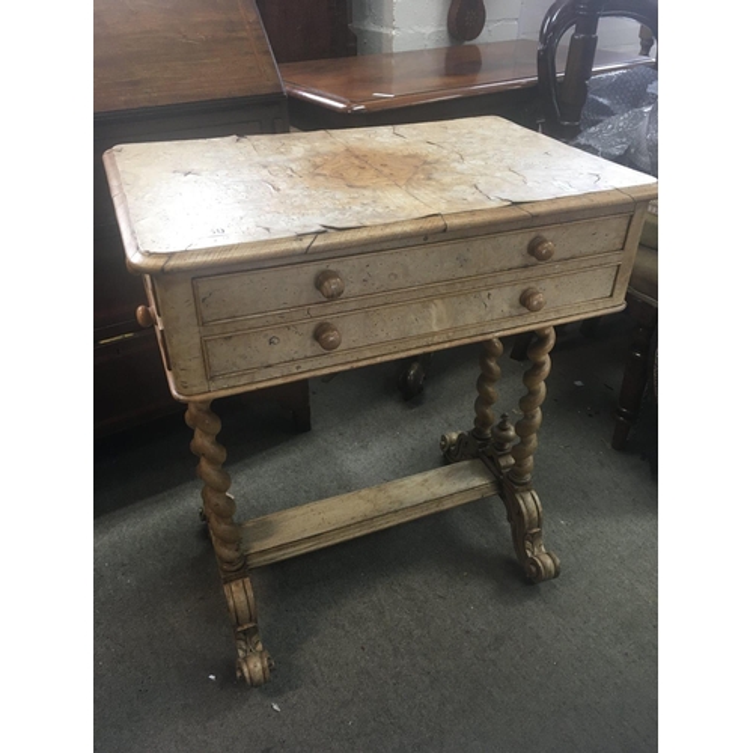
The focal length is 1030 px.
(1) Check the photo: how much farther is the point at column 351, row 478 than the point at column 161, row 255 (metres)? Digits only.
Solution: 0.79
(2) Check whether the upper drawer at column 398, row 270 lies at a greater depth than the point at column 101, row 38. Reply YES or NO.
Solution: NO
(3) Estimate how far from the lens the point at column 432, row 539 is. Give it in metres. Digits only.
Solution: 1.84
